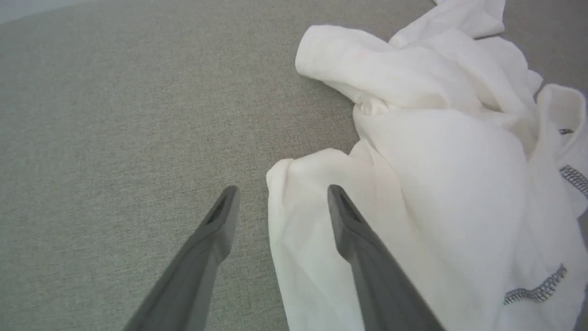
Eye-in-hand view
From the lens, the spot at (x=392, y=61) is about 0.140 m away.
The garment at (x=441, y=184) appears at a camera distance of 0.112 m.
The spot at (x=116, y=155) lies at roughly 0.167 m from the camera.
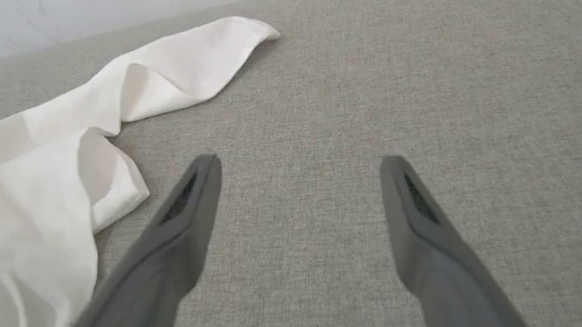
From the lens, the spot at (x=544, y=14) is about 0.262 m away.
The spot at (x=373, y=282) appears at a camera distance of 0.189 m.
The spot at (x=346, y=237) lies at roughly 0.204 m from the camera.
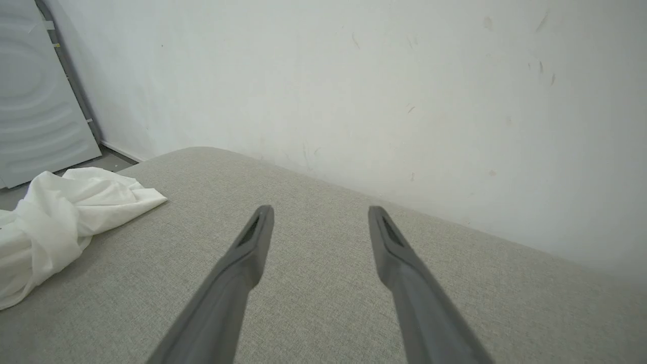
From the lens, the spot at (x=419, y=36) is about 0.374 m away.
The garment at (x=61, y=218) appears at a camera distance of 0.271 m.
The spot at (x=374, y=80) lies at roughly 0.441 m from the camera.
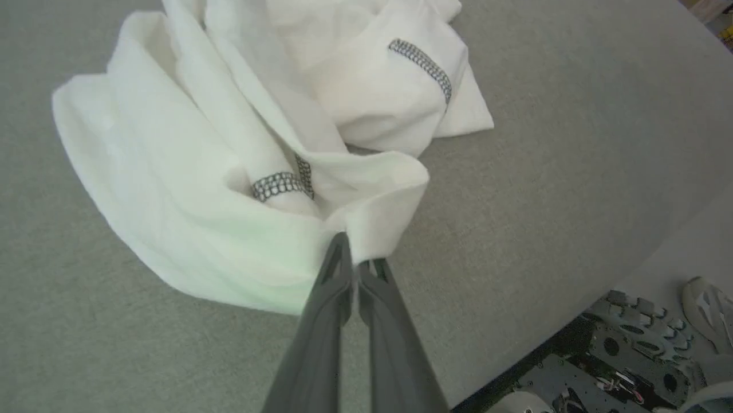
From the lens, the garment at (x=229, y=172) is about 0.111 m away.
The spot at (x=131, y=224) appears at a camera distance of 0.132 m.
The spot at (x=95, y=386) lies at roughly 0.128 m from the camera.
